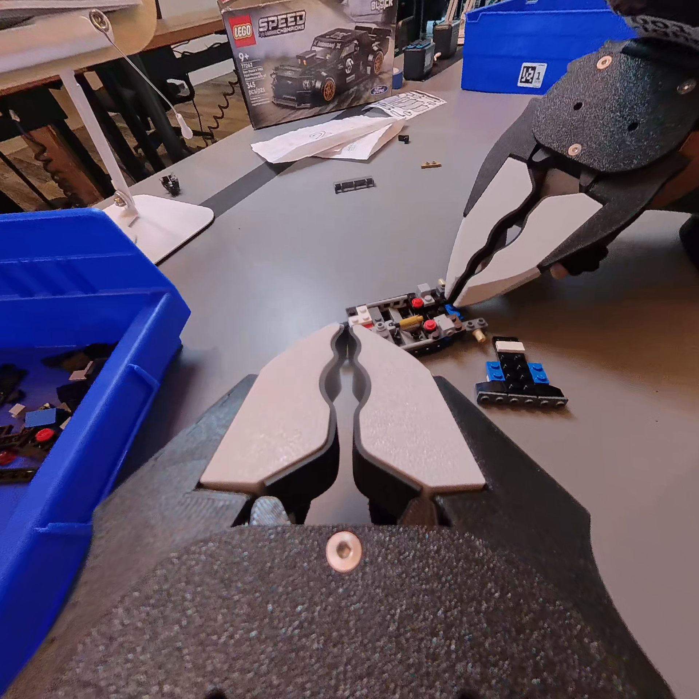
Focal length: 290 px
Could you estimate how far the surface at x=499, y=88 is from the camera? Round it.
About 0.54 m.
The surface at x=660, y=597 — depth? Round it.
About 0.12 m.
In this photo, does the surface at x=169, y=249 lie less than 0.1 m from the point the shot was taken from?
No.
